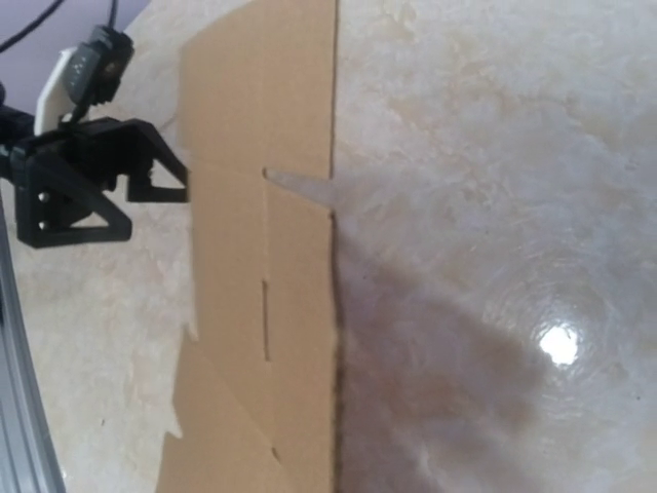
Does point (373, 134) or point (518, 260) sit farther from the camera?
Point (373, 134)
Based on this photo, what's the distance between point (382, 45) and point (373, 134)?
93 mm
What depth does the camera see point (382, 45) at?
427 mm
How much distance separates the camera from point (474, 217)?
323 mm
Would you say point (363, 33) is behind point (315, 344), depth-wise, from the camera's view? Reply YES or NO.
YES
